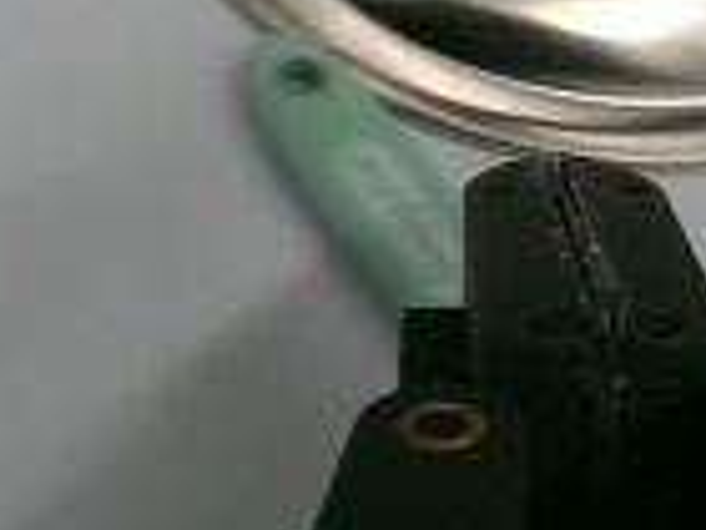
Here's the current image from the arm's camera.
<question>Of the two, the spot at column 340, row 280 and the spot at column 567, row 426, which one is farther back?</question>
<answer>The spot at column 340, row 280</answer>
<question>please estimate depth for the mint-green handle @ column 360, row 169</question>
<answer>14.5 centimeters</answer>
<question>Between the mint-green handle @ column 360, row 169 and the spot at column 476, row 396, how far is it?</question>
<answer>7.4 centimeters</answer>
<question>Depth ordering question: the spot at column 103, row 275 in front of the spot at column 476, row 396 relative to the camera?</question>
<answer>No</answer>
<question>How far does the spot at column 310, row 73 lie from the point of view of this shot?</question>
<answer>15.2 centimeters</answer>
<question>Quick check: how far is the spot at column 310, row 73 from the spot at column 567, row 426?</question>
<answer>8.6 centimeters</answer>
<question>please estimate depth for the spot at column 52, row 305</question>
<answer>14.2 centimeters</answer>
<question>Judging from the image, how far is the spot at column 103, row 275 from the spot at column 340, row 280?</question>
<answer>3.0 centimeters</answer>
